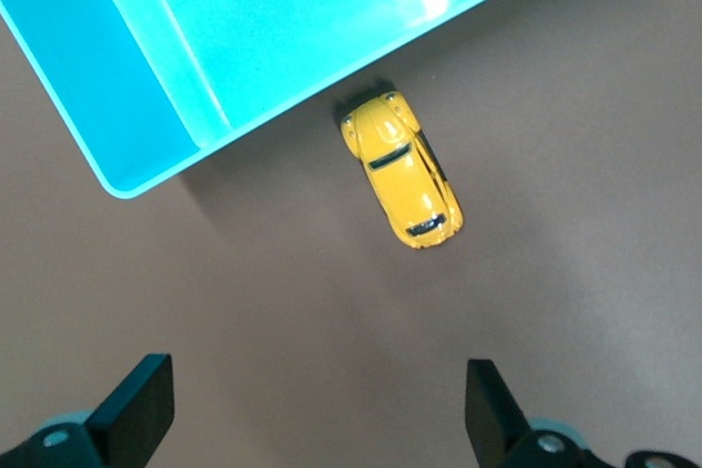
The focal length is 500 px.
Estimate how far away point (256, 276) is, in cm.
38.3
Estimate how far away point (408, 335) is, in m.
0.38
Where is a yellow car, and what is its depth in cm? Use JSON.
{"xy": [383, 134], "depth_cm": 31.8}
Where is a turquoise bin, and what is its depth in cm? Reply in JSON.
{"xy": [177, 12], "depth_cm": 34.7}
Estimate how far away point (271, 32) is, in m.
0.34
